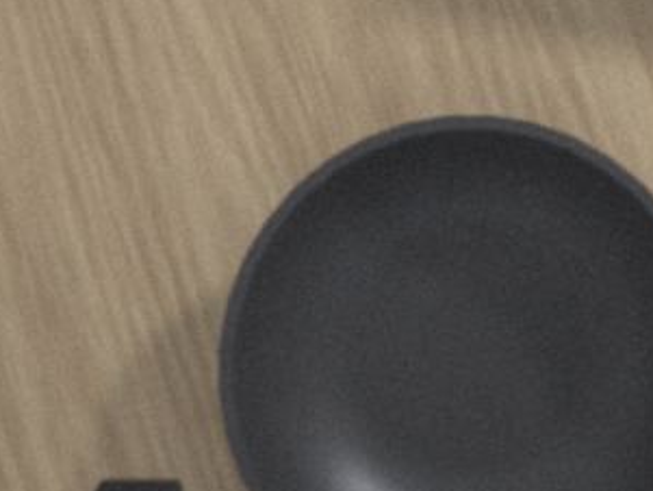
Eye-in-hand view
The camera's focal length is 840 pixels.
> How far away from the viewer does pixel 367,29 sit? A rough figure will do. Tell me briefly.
That's 20 cm.
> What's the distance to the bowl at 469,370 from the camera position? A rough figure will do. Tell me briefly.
Approximately 20 cm.
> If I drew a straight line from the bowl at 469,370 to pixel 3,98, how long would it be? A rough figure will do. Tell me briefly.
It comes to 13 cm.
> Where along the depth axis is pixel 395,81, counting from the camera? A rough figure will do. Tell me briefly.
It's roughly 20 cm from the lens.
